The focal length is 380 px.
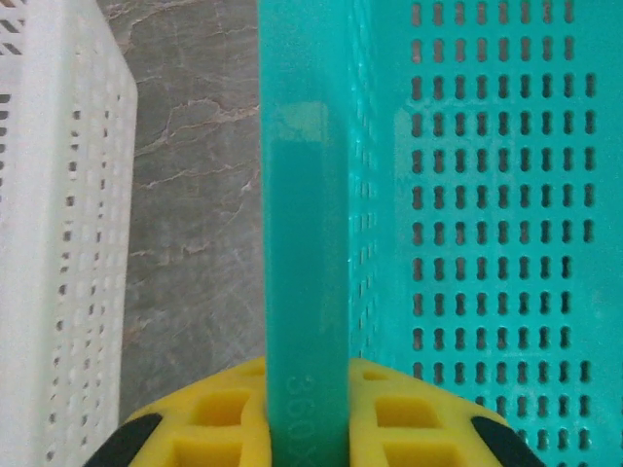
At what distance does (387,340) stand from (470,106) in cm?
11.5

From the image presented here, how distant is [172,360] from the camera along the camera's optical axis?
0.19 m

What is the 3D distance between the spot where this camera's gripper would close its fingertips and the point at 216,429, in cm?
3.7

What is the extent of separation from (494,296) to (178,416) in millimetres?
158

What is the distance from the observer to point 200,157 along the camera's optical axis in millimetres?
199

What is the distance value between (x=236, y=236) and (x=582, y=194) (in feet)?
0.55

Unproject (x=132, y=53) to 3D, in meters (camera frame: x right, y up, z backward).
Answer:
(-0.099, 0.096, -0.204)

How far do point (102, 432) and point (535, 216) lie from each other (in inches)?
8.79

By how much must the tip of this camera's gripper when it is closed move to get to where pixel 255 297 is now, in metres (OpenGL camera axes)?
(-0.031, 0.001, -0.099)

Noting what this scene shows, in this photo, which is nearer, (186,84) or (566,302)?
(566,302)

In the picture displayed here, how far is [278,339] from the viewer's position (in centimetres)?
6.0

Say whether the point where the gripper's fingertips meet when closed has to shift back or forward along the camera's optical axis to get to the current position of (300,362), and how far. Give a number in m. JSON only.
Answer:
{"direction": "back", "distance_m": 0.033}

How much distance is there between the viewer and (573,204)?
17.8cm

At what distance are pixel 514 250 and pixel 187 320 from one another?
0.540 ft

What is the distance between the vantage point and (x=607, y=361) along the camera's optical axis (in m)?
0.18

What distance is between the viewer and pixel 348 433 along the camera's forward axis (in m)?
0.06

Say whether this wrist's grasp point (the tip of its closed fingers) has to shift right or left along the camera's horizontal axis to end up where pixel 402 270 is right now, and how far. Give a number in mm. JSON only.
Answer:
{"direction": "right", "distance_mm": 40}

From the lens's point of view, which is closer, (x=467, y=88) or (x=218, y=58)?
(x=467, y=88)

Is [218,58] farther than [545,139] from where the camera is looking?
Yes

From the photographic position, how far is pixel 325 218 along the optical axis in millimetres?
59

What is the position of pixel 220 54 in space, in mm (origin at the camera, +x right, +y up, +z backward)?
(-50, 93, -201)

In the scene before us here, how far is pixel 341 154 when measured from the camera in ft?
0.19

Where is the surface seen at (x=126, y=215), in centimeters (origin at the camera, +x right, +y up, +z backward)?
(-9.6, 0.8, -19.2)

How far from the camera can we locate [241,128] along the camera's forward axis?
0.650ft
